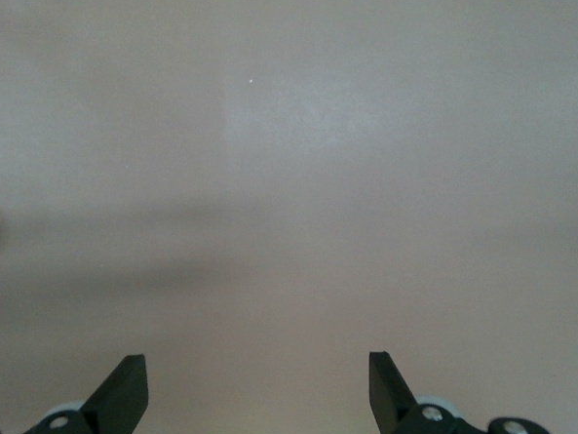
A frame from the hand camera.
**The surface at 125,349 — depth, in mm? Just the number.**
635

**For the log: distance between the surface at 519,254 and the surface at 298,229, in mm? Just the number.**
395

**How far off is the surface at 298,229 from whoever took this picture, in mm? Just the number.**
626

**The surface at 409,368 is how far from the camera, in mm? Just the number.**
686

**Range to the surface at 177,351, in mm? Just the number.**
643

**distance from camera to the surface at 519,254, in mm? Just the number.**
667

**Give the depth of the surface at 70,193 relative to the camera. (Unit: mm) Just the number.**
585

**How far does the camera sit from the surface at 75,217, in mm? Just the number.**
592

